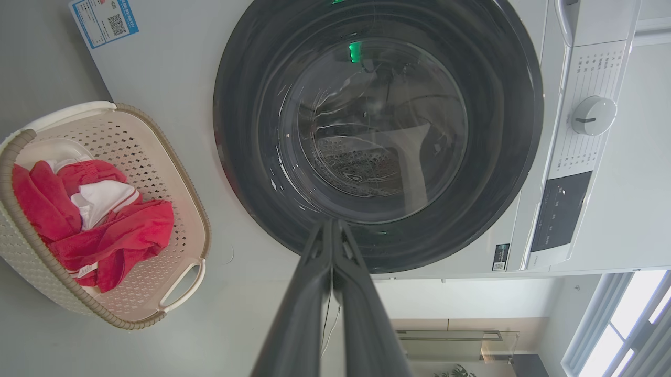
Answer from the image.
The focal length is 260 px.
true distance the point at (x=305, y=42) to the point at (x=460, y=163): 10.9 in.
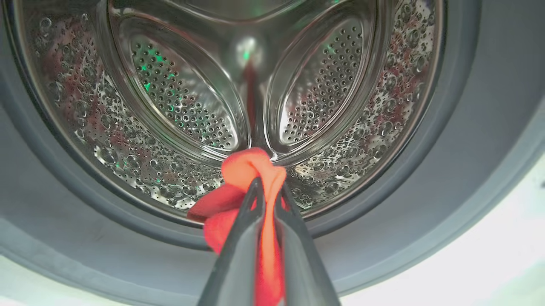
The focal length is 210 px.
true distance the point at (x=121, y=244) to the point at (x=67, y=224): 1.5 in.
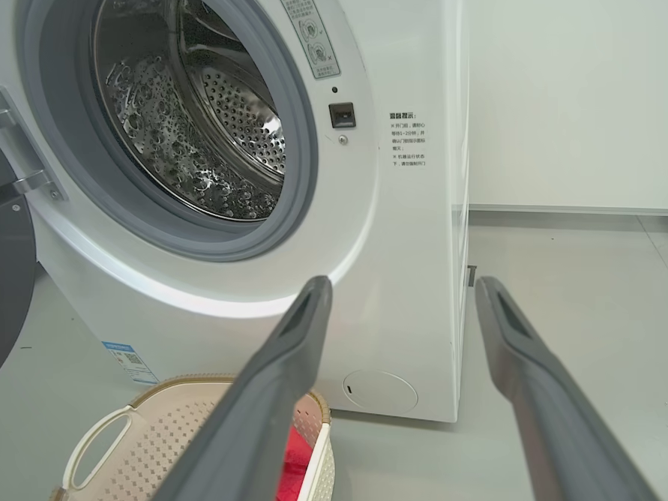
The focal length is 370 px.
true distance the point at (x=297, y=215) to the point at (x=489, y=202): 27.0 in.
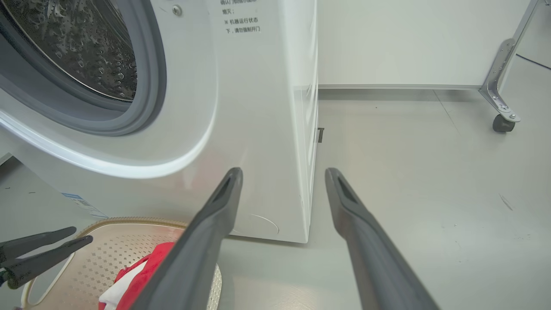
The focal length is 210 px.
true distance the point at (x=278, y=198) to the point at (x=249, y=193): 1.9 in.
